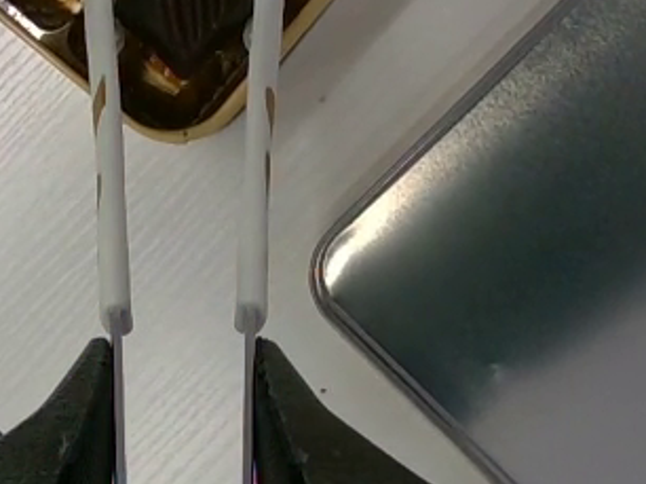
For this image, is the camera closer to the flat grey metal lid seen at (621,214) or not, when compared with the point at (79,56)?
No.
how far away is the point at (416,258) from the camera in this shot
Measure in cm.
~27.9 cm.
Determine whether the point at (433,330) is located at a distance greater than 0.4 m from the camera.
No.
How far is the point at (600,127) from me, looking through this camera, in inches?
~10.9 in.
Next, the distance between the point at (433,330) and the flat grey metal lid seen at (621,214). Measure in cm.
~7.0 cm.
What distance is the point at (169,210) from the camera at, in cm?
~27.1 cm.
